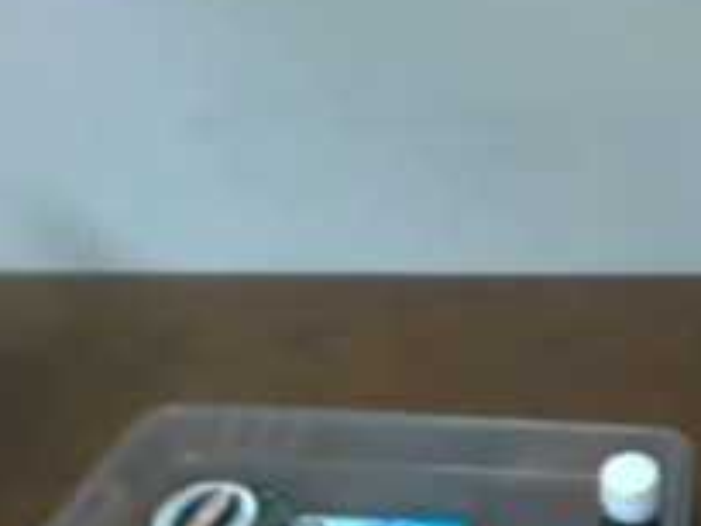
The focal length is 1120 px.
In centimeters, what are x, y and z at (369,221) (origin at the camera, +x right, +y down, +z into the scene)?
(2.0, -3.5, 96.3)

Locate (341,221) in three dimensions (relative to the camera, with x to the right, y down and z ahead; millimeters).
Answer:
(-3, -35, 971)

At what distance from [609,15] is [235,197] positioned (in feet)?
1.19

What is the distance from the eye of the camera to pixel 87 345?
0.98 metres

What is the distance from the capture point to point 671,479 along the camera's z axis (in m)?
0.55

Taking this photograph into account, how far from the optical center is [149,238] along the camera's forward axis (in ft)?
3.43

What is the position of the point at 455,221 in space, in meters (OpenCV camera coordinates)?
(0.089, -0.034, 0.936)

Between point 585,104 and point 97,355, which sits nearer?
point 585,104

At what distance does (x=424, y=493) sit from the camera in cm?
66.4

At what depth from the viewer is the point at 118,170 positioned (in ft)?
3.34

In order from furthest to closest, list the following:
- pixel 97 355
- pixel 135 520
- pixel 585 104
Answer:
pixel 97 355 → pixel 585 104 → pixel 135 520

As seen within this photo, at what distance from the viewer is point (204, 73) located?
94.2 centimetres

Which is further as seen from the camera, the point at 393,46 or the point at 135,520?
the point at 393,46

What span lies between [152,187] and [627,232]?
0.41 m

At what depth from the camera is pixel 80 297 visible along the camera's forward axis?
1057 mm

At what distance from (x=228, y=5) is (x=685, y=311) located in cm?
42.9

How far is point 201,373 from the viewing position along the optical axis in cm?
91.0

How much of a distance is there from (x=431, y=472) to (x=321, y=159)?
363 millimetres

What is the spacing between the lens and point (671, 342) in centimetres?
81.9

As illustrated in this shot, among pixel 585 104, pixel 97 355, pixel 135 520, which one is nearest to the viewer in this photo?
pixel 135 520

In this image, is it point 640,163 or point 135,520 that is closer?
point 135,520

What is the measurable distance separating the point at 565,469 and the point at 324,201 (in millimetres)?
407

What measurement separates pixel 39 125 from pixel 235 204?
175mm
